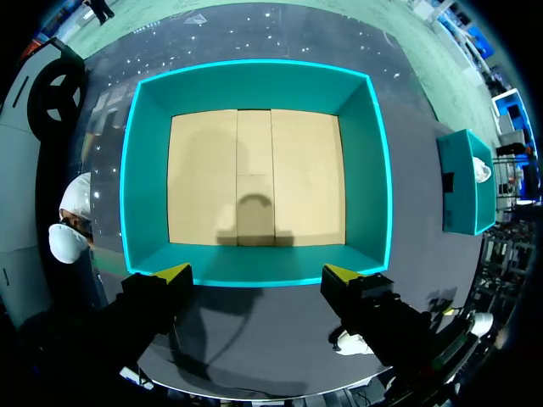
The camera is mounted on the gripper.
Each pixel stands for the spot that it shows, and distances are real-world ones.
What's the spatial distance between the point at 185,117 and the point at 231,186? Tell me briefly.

Roughly 18.0 centimetres in a straight line.

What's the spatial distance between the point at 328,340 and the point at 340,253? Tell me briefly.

Roughly 28.2 centimetres in a straight line.

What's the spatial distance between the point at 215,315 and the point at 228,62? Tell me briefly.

Roughly 47.4 centimetres in a straight line.

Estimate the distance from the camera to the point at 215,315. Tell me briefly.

Its depth is about 33.1 centimetres.

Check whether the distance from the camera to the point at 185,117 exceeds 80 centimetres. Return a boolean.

false

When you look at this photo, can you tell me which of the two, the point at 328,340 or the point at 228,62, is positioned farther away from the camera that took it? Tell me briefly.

I'd go with the point at 328,340.

